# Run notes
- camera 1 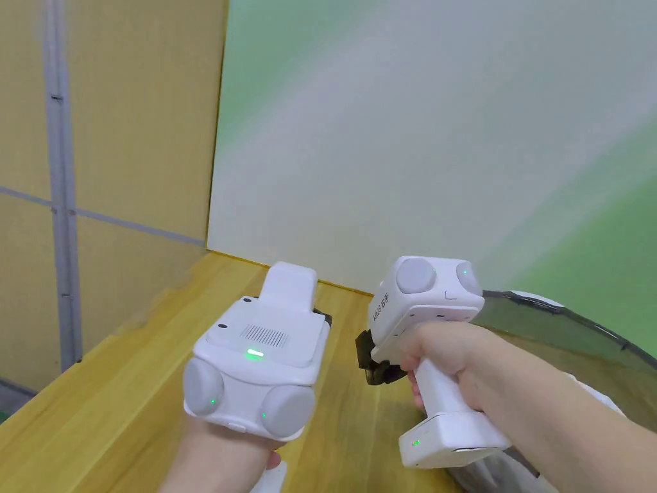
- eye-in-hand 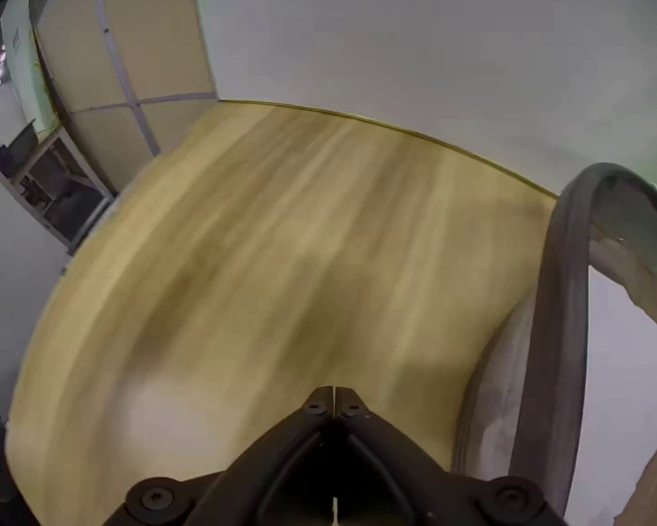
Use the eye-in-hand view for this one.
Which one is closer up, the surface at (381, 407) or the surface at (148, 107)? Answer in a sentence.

The surface at (381, 407) sits closer.

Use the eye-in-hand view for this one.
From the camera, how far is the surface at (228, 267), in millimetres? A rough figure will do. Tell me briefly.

Somewhere near 241 mm.

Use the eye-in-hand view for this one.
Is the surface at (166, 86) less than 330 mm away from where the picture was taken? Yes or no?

no

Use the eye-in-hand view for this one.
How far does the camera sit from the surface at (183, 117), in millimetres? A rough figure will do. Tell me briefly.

About 515 mm from the camera.

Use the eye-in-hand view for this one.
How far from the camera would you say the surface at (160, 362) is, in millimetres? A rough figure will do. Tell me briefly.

Estimated at 195 mm.

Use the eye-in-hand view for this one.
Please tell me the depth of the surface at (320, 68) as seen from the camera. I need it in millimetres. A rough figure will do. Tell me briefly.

Somewhere near 315 mm.

